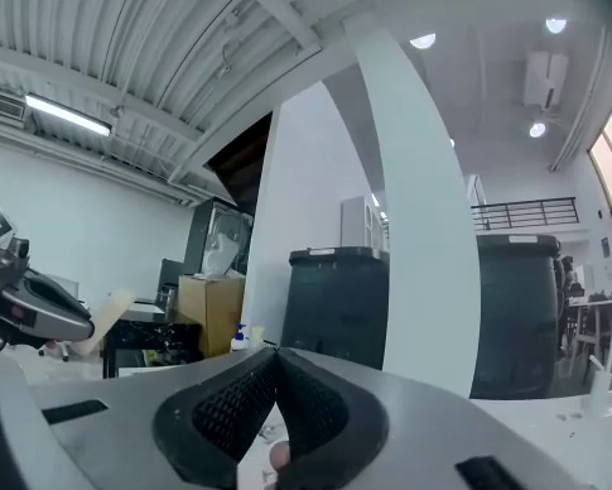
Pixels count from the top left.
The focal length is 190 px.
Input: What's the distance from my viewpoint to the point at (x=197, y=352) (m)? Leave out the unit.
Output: 0.929
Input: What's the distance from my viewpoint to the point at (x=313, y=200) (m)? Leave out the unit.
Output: 1.744
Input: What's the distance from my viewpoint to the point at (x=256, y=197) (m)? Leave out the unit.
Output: 2.692
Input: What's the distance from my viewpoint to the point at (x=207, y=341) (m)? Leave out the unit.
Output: 0.924
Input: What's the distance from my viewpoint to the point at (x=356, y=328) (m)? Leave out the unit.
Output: 0.798
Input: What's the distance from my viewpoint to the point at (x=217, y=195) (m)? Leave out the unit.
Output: 3.400
